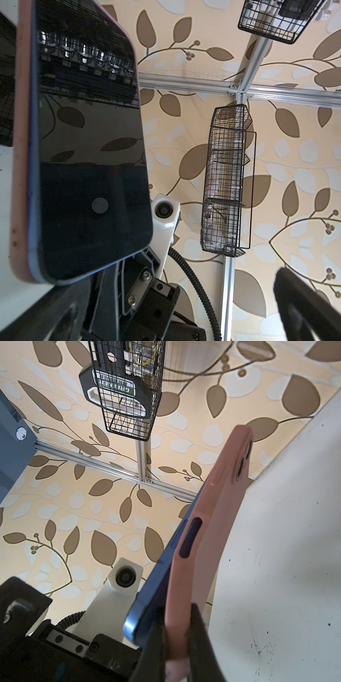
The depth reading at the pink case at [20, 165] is 3 inches.
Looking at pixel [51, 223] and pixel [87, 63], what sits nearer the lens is pixel [51, 223].
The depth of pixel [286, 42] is 11 inches.
